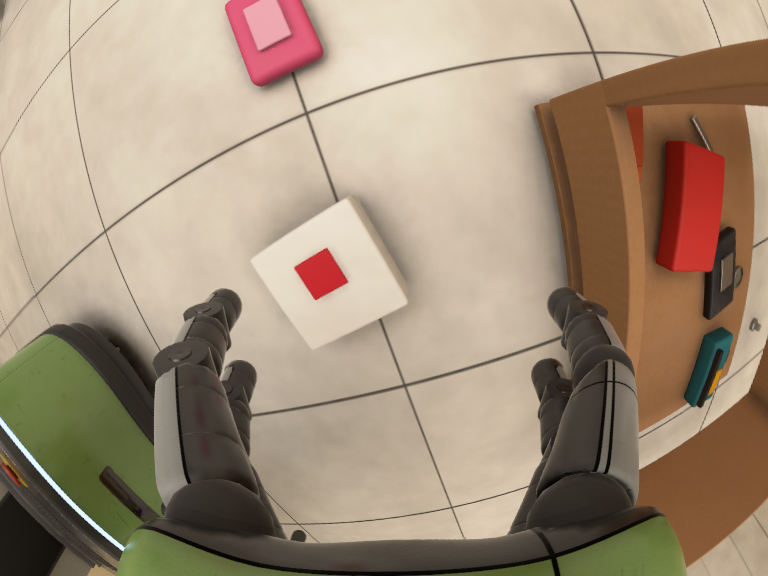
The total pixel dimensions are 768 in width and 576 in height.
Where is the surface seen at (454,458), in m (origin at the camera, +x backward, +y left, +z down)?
(-0.395, -0.100, 0.241)

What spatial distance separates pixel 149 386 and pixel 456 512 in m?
0.550

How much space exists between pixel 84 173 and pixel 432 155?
1.421ft

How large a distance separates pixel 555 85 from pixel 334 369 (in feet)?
1.240

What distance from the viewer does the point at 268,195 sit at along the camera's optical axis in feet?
0.908

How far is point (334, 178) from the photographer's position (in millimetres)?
271

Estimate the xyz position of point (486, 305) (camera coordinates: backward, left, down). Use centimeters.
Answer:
(-31.1, -10.5, 1.8)

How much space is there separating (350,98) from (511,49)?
0.527 ft

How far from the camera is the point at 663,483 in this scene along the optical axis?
10.18 inches

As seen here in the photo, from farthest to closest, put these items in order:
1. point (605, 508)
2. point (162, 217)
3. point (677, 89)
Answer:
point (162, 217), point (677, 89), point (605, 508)

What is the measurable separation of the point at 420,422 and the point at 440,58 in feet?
1.308

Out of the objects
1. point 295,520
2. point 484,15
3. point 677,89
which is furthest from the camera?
point 295,520

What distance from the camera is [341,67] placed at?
0.234 meters

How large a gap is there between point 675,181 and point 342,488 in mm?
600

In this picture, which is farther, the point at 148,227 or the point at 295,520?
the point at 295,520

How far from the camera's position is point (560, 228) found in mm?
280

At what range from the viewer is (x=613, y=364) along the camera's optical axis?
0.063 metres

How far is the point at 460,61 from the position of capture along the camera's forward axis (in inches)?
9.00

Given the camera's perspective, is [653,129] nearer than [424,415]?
Yes

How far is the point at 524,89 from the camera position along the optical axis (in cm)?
23.4

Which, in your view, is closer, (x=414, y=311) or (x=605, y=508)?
(x=605, y=508)

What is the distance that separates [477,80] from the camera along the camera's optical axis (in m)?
0.235

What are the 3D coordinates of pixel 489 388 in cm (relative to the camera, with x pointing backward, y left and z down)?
(-34.9, -12.5, 11.9)
